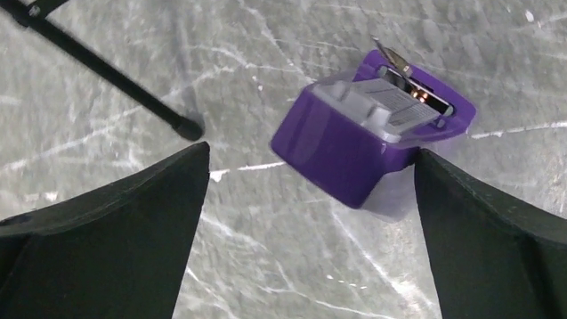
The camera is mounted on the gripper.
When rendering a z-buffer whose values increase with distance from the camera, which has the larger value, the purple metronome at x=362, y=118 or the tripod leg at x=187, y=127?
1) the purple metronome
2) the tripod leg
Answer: 2
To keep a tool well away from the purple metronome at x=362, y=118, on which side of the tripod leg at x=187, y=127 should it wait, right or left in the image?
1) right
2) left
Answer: 2
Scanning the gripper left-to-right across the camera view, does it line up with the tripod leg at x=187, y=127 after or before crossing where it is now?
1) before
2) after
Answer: 1
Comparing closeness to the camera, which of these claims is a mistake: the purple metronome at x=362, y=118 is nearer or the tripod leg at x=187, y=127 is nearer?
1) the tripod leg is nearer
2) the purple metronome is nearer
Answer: 1
